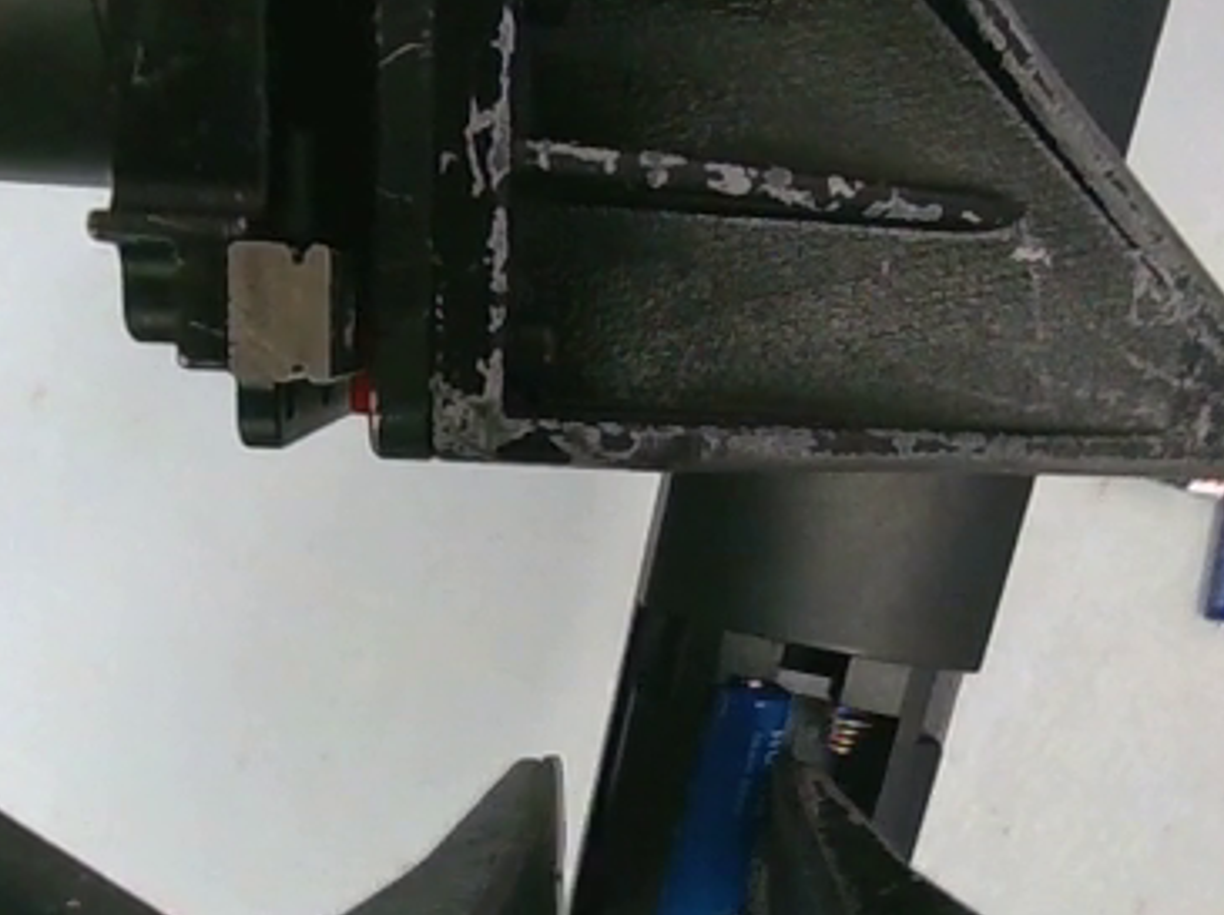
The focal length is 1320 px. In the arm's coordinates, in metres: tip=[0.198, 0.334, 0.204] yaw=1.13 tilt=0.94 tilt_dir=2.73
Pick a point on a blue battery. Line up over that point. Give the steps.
Blue battery: at (709, 886)
Spot straight below the gripper: (661, 789)
Offset right in the picture: about 0.005 m
Offset up in the picture: about -0.011 m
Picture right, in the arm's axes = (cos(yaw), sin(yaw)) = (cos(1.13), sin(1.13)) = (0.427, 0.904)
Picture up, in the arm's axes = (-sin(yaw), cos(yaw)) = (-0.904, 0.427)
Move = offset right * picture right + offset up * picture up = 0.005 * (0.427, 0.904) + (-0.011) * (-0.904, 0.427) = (0.012, 0.000) m
New position = tip + move = (0.198, 0.334) + (0.012, 0.000) = (0.210, 0.334) m
Distance to move = sqrt(0.012^2 + 0.000^2) = 0.012 m
Lined up to begin with (within 0.02 m)? 0.012 < 0.02, so yes
